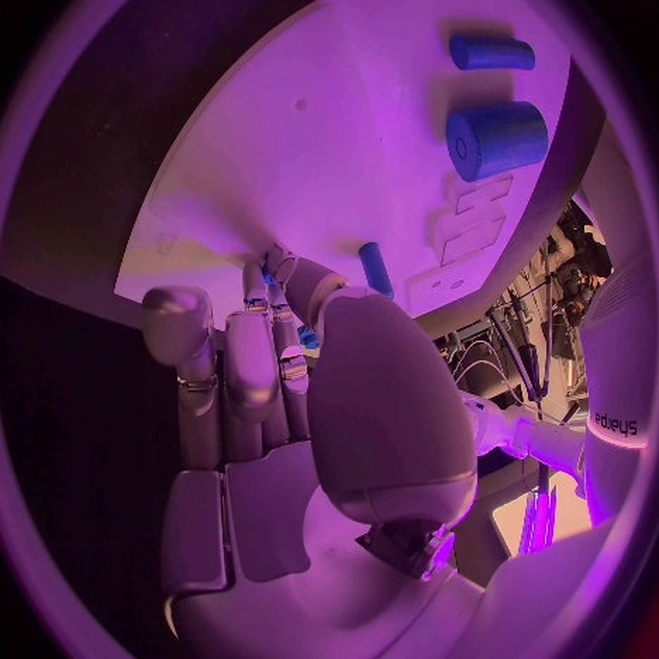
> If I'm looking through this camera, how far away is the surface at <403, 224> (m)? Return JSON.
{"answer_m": 0.14}
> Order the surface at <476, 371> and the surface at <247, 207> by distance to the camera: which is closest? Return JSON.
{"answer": "surface at <247, 207>"}
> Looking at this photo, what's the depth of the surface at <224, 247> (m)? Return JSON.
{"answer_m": 0.11}
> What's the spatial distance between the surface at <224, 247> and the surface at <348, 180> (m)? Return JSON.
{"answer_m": 0.09}
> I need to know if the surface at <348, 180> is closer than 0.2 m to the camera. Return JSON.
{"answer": true}
